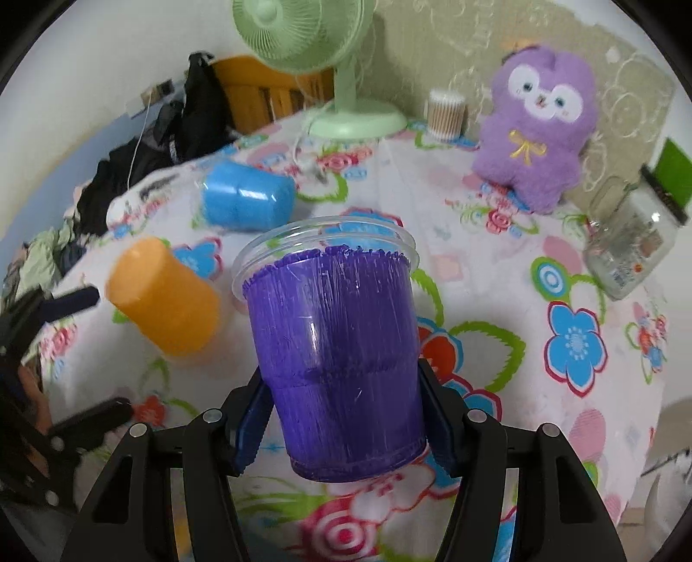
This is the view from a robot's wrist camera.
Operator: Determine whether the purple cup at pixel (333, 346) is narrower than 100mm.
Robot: yes
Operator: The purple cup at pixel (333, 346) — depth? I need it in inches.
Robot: 2.9in
